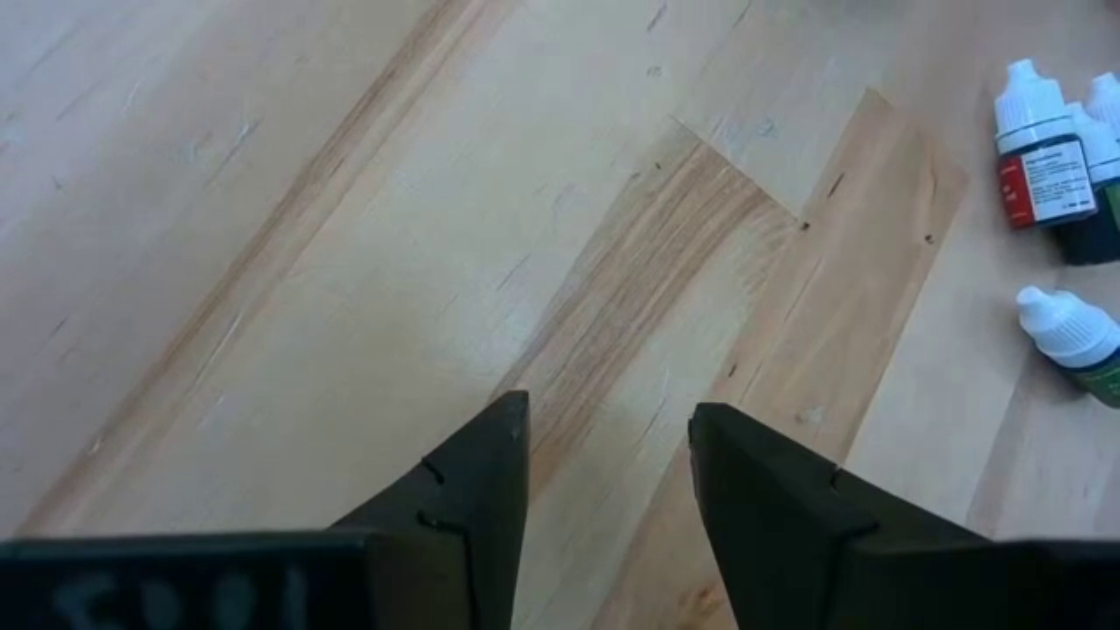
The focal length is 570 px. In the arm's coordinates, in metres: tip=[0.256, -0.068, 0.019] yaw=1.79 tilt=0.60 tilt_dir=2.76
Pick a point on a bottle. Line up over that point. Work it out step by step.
Bottle: pixel (1043, 172)
Going straight down, the gripper lands at: (583, 416)
Gap right in the picture ≈ 0.129 m
Gap up in the picture ≈ 0.065 m
Picture right, in the arm's axes = (cos(yaw), sin(yaw)) = (cos(1.79), sin(1.79)) = (-0.217, 0.976)
Picture up, in the arm's axes = (-sin(yaw), cos(yaw)) = (-0.976, -0.217)
Move = gap right * picture right + gap up * picture up = 0.129 * (-0.217, 0.976) + 0.065 * (-0.976, -0.217) = (-0.091, 0.112) m
Goal = tip + move = (0.256, -0.068) + (-0.091, 0.112) = (0.165, 0.044) m
Length of the move = sqrt((-0.091)^2 + 0.112^2) = 0.144 m
Already lined up (within 0.02 m)? 0.144 >= 0.02, so no
